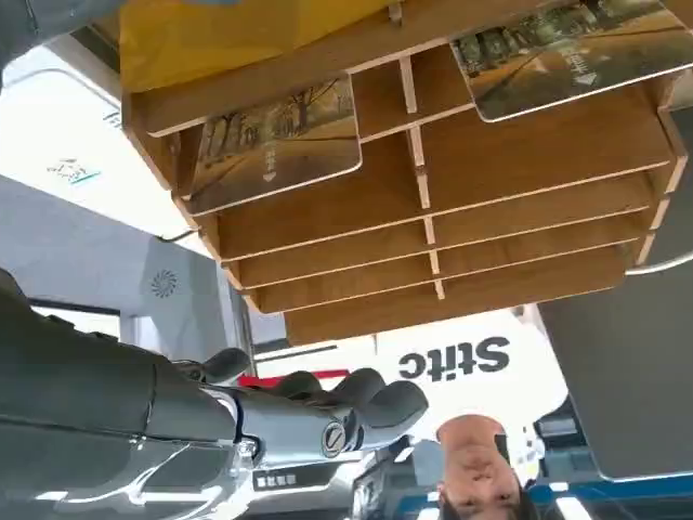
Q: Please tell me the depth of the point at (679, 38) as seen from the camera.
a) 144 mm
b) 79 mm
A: a) 144 mm
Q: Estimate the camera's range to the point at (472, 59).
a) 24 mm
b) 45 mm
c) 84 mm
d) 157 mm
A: d) 157 mm
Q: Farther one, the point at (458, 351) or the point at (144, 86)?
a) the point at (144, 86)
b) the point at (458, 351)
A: b) the point at (458, 351)
